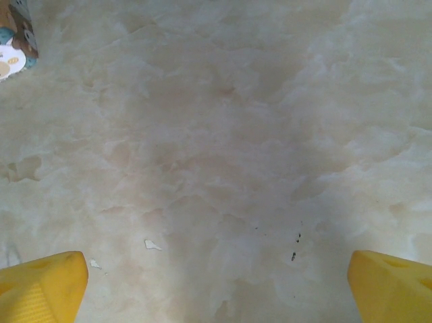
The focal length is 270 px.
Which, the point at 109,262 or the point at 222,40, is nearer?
the point at 109,262

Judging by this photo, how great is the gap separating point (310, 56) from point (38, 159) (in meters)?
0.286

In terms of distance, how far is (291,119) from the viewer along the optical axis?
0.229 meters

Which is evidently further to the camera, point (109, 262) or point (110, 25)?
point (110, 25)

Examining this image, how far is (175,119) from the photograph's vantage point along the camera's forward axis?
0.824ft

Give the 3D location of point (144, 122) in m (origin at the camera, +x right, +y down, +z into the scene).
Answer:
(-0.069, -0.040, 0.257)

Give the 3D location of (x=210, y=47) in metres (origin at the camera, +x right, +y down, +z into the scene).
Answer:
(-0.006, -0.119, 0.270)

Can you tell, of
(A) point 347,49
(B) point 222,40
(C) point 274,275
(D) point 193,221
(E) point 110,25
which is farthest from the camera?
(E) point 110,25

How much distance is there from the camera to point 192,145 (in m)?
0.240

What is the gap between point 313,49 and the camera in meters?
0.246

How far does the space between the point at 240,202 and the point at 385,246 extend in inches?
4.27

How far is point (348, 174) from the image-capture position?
8.14 inches

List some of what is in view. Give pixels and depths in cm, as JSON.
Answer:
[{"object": "tissue pack", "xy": [13, 40], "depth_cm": 28.0}]

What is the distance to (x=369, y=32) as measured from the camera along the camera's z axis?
24.1 cm

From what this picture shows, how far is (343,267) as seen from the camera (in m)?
0.188

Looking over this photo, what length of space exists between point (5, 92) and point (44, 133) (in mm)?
88

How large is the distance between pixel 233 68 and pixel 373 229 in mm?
183

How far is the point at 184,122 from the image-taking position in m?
0.249
